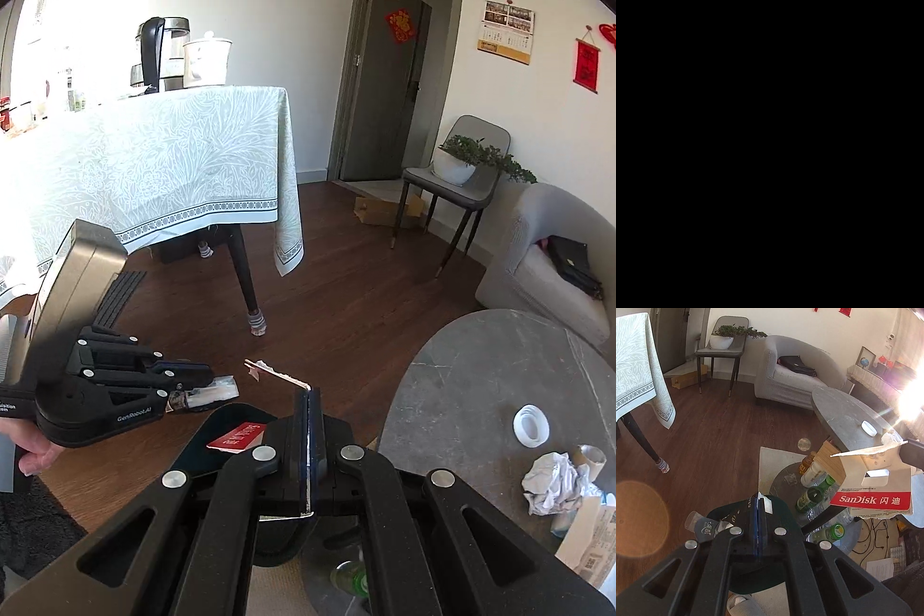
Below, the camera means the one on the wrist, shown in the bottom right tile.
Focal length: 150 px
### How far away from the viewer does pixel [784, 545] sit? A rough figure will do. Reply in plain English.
Looking through the camera, pixel [784, 545] is about 0.07 m away.

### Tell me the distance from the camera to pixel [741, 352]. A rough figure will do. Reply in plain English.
Measured from the camera, pixel [741, 352] is 0.96 m away.

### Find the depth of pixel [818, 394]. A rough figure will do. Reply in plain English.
In camera coordinates, pixel [818, 394] has a depth of 0.30 m.

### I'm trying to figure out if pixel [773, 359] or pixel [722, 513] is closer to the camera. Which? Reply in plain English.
For pixel [773, 359] versus pixel [722, 513], closer to the camera is pixel [722, 513].

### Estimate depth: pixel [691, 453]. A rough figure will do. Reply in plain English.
Judging by eye, pixel [691, 453] is 0.72 m from the camera.

